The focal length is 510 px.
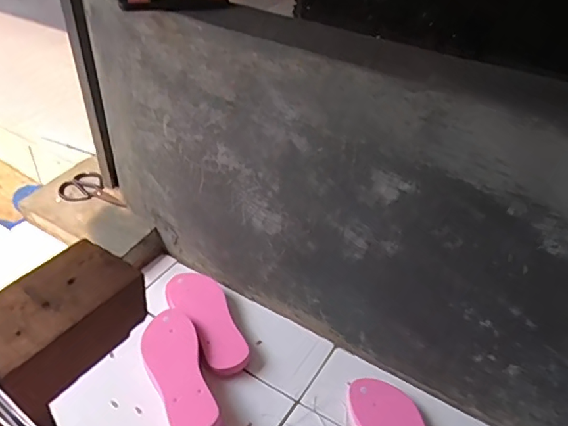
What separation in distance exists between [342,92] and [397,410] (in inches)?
19.82

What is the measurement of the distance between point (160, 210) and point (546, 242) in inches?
28.19

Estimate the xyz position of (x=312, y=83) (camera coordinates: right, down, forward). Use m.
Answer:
(0.039, -0.174, 0.693)

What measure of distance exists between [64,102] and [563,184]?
3.934 ft

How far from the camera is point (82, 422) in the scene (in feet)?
2.682

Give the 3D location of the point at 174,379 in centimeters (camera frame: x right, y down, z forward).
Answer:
(-17.6, 26.8, 82.6)

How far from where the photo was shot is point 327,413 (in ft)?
2.748

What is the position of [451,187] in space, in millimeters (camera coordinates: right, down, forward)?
(213, -32, 653)

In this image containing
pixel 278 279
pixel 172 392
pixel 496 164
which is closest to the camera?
pixel 496 164

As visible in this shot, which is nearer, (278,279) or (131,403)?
(131,403)

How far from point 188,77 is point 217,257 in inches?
14.56

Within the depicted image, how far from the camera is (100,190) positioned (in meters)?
1.169

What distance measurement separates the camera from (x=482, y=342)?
0.746 meters

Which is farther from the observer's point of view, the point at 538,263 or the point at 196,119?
the point at 196,119

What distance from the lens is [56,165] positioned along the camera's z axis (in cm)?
143.2

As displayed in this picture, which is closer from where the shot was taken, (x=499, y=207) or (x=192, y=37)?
(x=499, y=207)

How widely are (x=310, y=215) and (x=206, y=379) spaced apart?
0.323 m

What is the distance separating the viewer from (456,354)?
78.6cm

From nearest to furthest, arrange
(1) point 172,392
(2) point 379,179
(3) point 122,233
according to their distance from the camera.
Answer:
(2) point 379,179, (1) point 172,392, (3) point 122,233

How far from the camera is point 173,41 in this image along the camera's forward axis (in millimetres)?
795

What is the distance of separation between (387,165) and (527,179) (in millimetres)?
175

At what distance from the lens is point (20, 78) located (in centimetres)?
137.3

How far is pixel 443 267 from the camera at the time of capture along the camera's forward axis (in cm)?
72.2
